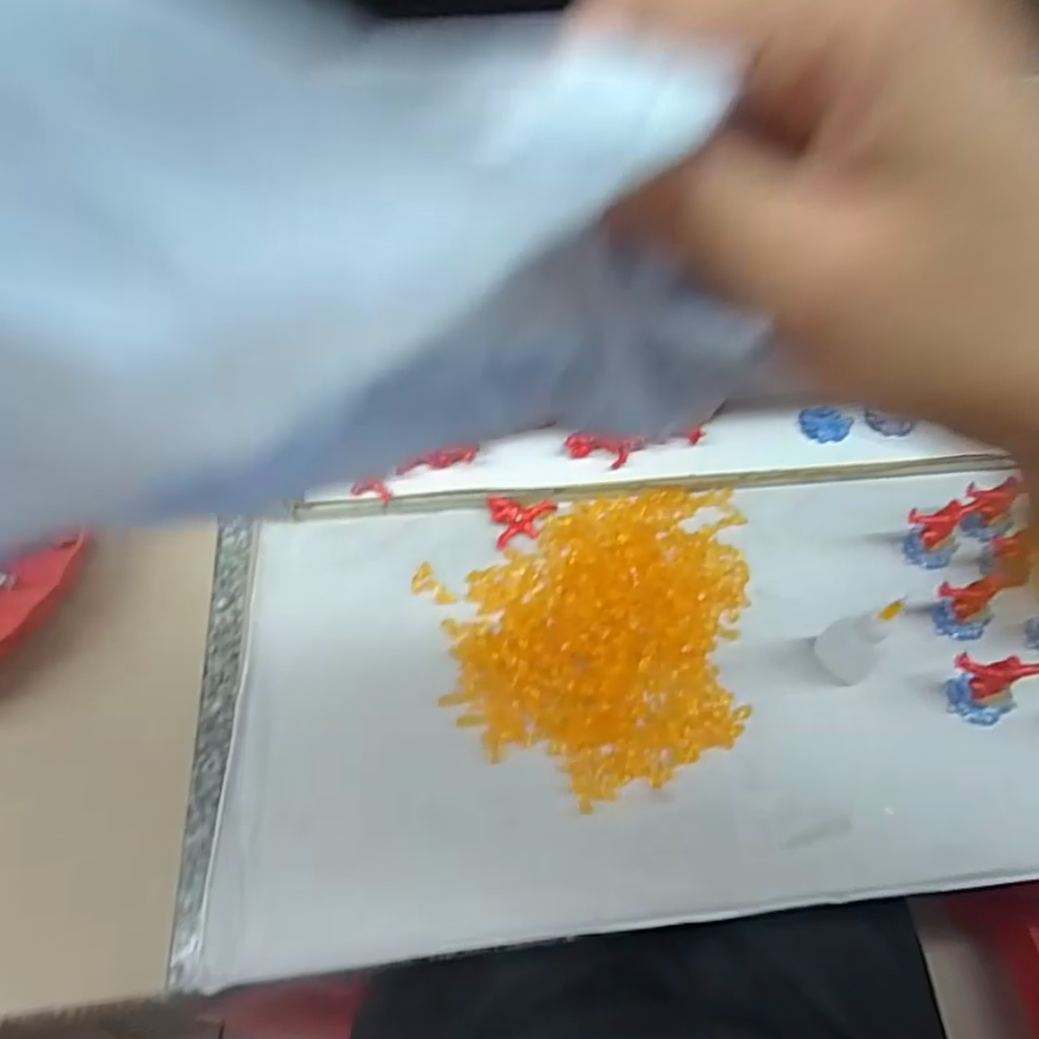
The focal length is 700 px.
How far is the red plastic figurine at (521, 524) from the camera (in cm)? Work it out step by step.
Opposite edges: (486, 506), (557, 506)
Real span ≈ 5.0 cm
Span in pixels = 557 - 486 = 71 px
Depth = focal length · real span / span in pixels = 700 · 5.0 / 71 = 49.3 cm
